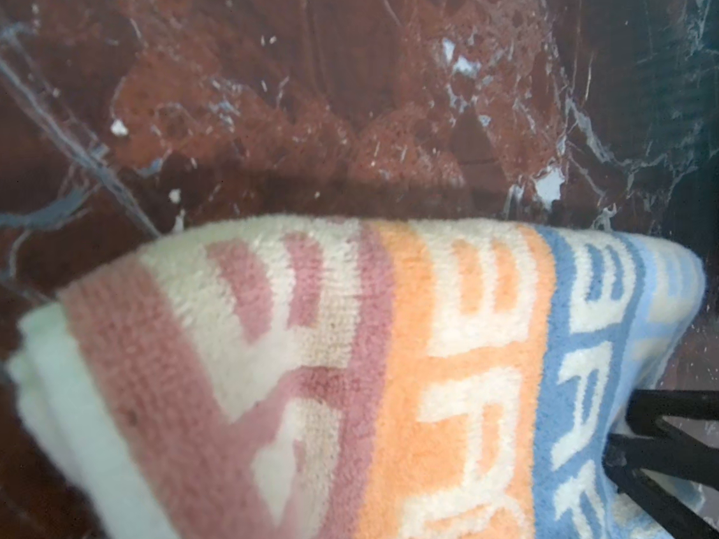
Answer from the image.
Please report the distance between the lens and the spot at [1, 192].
roughly 6.3 cm
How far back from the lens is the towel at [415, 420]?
roughly 10.3 cm
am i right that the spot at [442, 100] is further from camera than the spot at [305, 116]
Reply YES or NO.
YES
